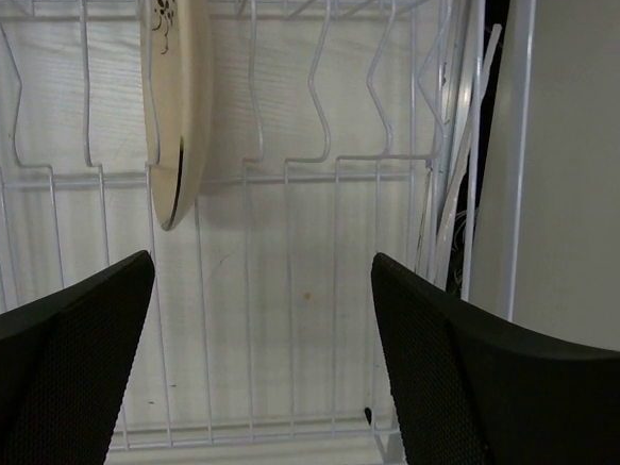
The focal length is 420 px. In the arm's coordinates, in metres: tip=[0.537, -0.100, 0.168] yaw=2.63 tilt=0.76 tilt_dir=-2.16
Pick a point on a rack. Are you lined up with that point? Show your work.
Rack: pixel (356, 193)
Where the gripper would land if lowered straight down: (257, 211)
Offset right in the image ≈ 0.071 m
Offset up in the image ≈ 0.014 m
Image right, in the arm's axes = (cos(yaw), sin(yaw)) = (cos(2.63), sin(2.63)) = (-0.872, 0.490)
Image up, in the arm's axes = (-sin(yaw), cos(yaw)) = (-0.490, -0.872)
Move = offset right × image right + offset up × image up = 0.071 × (-0.872, 0.490) + 0.014 × (-0.490, -0.872) = (-0.069, 0.023) m
New position = tip + move = (0.537, -0.100) + (-0.069, 0.023) = (0.468, -0.077) m
Distance to move = √((-0.069)² + 0.023²) = 0.073 m
Lined up (within 0.02 m)? 0.073 ≥ 0.02, so no
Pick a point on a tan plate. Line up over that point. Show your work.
Tan plate: pixel (184, 98)
Where the gripper would land if lowered straight down: (257, 211)
Offset right in the image ≈ -0.027 m
Offset up in the image ≈ 0.059 m
Image right, in the arm's axes = (cos(yaw), sin(yaw)) = (cos(2.63), sin(2.63)) = (-0.872, 0.490)
Image up, in the arm's axes = (-sin(yaw), cos(yaw)) = (-0.490, -0.872)
Move = offset right × image right + offset up × image up = -0.027 × (-0.872, 0.490) + 0.059 × (-0.490, -0.872) = (-0.005, -0.065) m
New position = tip + move = (0.537, -0.100) + (-0.005, -0.065) = (0.532, -0.165) m
Distance to move = √((-0.005)² + (-0.065)²) = 0.065 m
Lined up before moving (within 0.02 m)? 0.065 ≥ 0.02, so no
